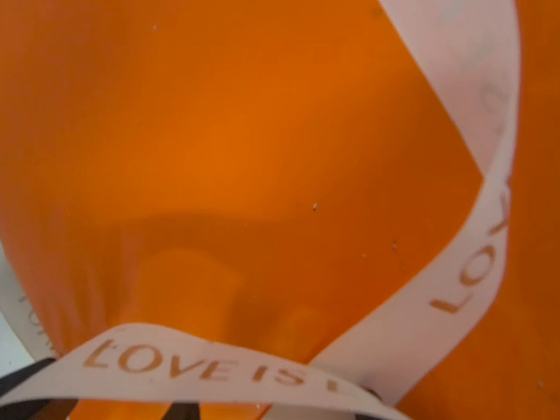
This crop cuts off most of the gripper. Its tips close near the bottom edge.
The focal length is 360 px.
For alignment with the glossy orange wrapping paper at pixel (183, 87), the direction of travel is left.
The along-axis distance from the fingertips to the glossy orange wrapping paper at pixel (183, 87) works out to 5.1 cm.
